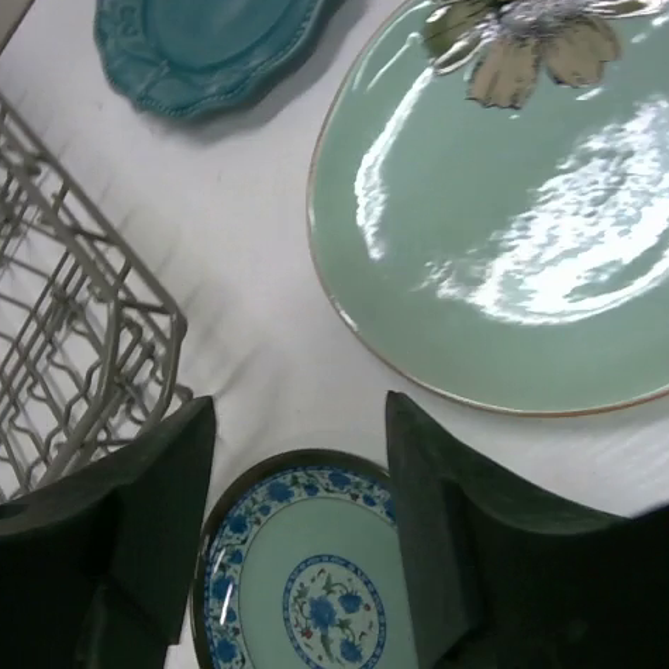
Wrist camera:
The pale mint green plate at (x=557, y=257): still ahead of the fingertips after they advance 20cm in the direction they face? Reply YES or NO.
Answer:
NO
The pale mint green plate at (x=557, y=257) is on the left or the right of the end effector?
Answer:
Right, that's it.
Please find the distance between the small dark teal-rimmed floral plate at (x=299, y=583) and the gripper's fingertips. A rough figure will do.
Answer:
About 6in from the small dark teal-rimmed floral plate at (x=299, y=583).
